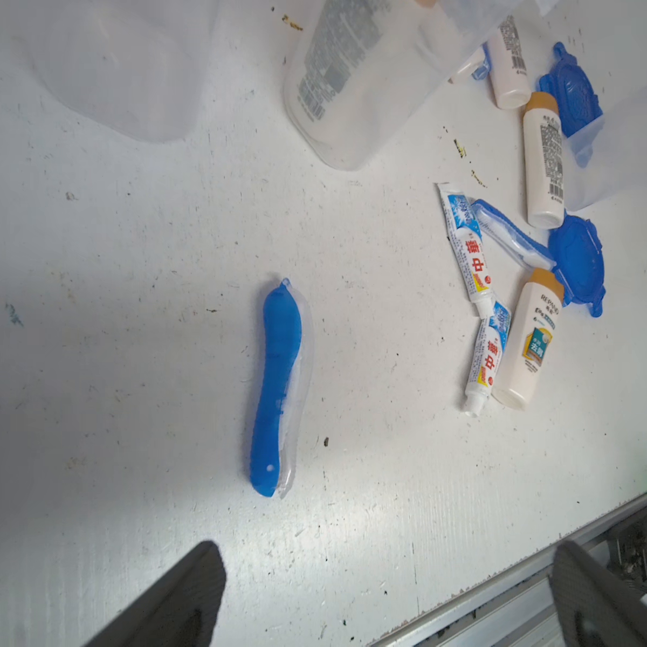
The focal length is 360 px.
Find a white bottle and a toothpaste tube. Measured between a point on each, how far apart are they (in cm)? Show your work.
White bottle: at (541, 122), depth ≈ 34.7 cm
Toothpaste tube: at (462, 227), depth ≈ 28.9 cm
Offset in the image plane ≈ 14.4 cm
Depth offset = 34.7 - 28.9 = 5.8 cm
Straight-line distance = sqrt(offset in the image plane^2 + depth offset^2) = sqrt(14.4^2 + 5.8^2) = 15.5 cm
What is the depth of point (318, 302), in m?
0.227
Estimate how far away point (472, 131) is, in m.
0.324
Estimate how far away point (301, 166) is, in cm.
23.1
